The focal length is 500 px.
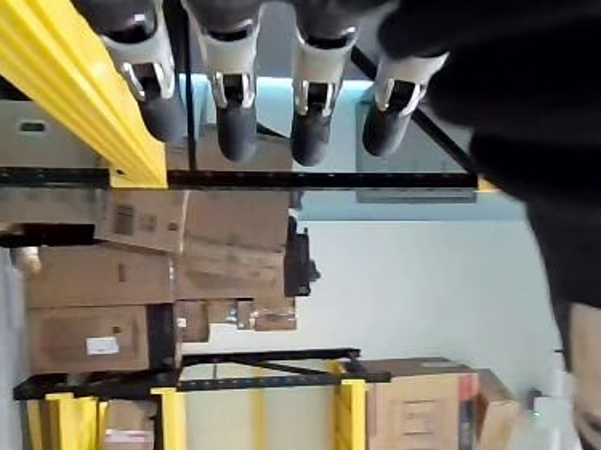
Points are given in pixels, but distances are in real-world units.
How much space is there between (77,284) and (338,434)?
3.610 ft

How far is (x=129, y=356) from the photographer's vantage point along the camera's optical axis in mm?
1489

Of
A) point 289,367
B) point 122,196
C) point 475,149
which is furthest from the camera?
point 289,367

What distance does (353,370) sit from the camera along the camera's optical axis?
66.59 inches

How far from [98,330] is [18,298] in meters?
0.241

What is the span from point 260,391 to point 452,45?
1899mm

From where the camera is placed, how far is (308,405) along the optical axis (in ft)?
6.363

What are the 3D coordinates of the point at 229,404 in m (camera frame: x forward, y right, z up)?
(1.862, -0.276, -0.702)

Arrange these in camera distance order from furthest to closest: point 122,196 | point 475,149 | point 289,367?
point 289,367 > point 122,196 > point 475,149

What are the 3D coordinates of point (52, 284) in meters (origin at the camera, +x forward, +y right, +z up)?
(1.421, -0.733, -0.173)

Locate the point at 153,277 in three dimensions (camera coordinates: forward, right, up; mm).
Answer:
(1500, -454, -161)

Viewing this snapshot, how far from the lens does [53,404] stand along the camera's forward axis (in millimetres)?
1391

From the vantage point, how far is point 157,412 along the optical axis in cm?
148.8

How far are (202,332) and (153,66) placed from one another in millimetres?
1497

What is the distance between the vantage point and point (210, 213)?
128.6 cm

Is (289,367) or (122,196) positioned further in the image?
(289,367)

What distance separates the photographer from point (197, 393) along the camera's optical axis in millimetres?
1822

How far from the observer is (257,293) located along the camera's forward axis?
1.652 metres

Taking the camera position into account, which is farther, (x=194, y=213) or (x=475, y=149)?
(x=194, y=213)

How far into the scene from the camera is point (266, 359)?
1.740 meters

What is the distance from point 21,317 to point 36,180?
2.522 feet

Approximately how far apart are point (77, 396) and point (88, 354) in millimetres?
142
